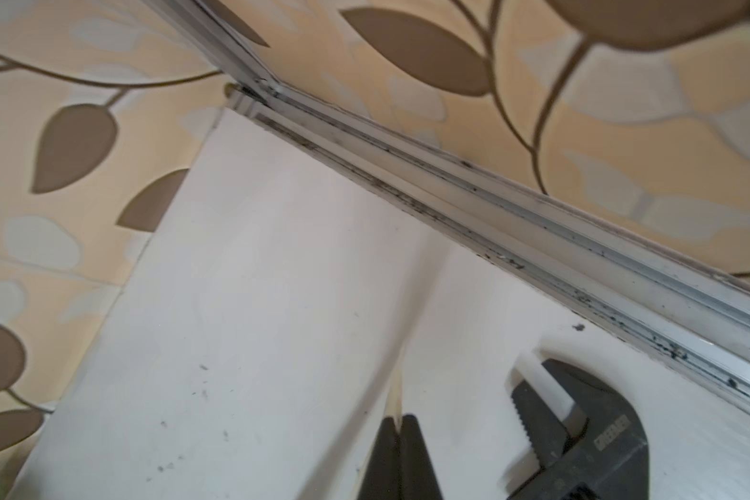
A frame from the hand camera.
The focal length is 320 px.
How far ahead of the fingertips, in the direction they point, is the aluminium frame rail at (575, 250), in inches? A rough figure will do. 6 in
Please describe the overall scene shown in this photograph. The photograph shows a white surface with dark specks, bordered by pale metal rails along one side and surrounded by cream and peach material with a brown and pale leaf design. A black adjustable wrench lies at the lower right. The dark tips of a gripper are visible at the bottom edge.
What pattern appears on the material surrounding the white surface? Leaves on branching stems
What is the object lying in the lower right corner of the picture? It is a black adjustable wrench.
